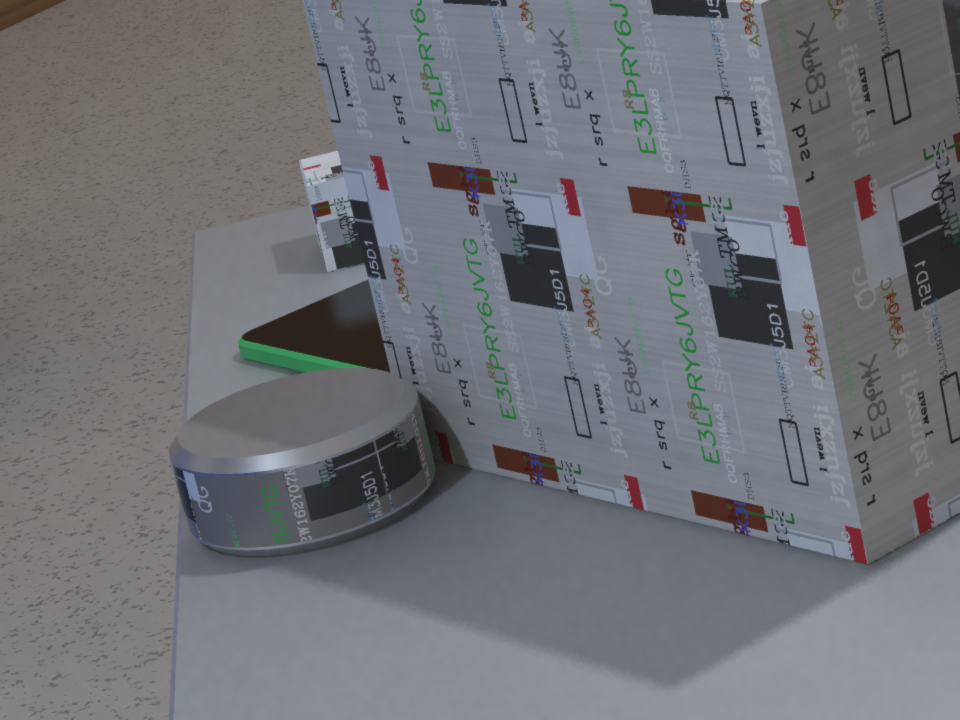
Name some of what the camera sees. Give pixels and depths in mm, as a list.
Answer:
- can (302,461): 1006 mm

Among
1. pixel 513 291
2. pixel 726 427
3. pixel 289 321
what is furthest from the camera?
pixel 289 321

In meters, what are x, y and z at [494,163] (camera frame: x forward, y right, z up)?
(0.983, 0.005, 0.061)

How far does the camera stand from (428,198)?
1018 millimetres

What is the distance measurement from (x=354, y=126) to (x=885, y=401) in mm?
223

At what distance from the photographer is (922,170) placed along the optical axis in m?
0.905

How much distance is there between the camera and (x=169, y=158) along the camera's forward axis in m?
4.344

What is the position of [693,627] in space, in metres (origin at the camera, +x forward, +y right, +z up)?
(0.897, 0.061, -0.076)

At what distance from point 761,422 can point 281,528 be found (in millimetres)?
175

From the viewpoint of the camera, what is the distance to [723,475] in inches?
37.37

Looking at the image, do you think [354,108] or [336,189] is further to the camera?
[336,189]

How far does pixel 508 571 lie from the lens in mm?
966

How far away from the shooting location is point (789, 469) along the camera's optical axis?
923 millimetres

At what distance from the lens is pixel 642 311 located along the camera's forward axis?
37.43 inches

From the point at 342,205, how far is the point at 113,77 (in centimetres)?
368.3

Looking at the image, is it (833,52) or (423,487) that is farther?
(423,487)

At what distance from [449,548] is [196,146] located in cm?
342.3

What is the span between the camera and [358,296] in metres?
1.247
